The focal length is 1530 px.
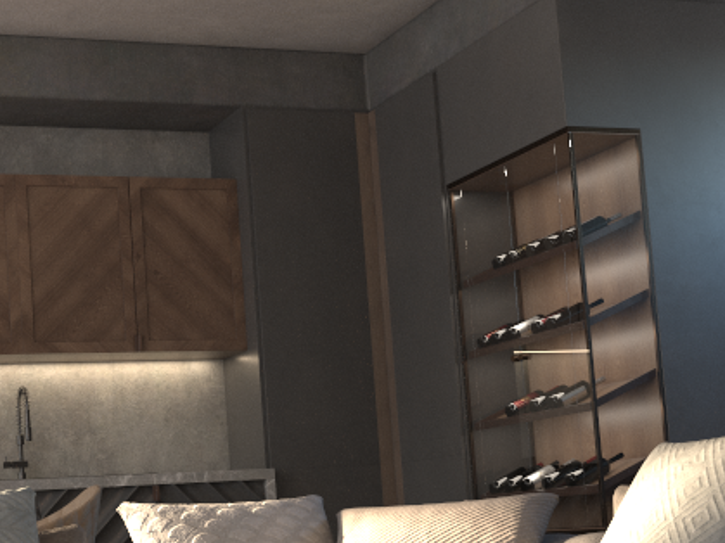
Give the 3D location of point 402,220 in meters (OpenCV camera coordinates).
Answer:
(0.19, -0.24, 7.53)

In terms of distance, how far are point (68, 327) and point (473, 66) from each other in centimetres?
222

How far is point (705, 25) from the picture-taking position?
263 inches

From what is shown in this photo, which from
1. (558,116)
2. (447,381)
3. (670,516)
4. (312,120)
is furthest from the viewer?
(312,120)

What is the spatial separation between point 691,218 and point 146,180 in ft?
8.52

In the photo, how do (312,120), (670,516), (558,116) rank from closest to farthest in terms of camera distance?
(670,516)
(558,116)
(312,120)

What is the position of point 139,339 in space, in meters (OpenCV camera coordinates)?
(-1.07, 0.33, 7.28)

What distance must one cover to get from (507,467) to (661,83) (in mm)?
1732

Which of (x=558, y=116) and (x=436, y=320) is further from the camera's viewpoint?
(x=436, y=320)

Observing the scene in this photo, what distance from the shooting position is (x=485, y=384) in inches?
270

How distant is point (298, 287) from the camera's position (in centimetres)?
753

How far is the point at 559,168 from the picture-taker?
6.36 meters

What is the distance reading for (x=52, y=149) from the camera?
25.1 ft

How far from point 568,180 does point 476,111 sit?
790mm

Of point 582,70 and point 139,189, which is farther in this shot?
point 139,189

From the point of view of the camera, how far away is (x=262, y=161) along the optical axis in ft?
24.8

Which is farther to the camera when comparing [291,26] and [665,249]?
[291,26]

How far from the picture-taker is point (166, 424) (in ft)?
25.1

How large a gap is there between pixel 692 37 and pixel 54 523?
3.56 metres

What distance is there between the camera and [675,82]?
657 centimetres

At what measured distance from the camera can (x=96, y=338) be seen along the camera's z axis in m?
7.21

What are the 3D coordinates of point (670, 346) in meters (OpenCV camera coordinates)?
(1.23, 0.31, 6.32)

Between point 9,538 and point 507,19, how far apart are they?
13.8ft
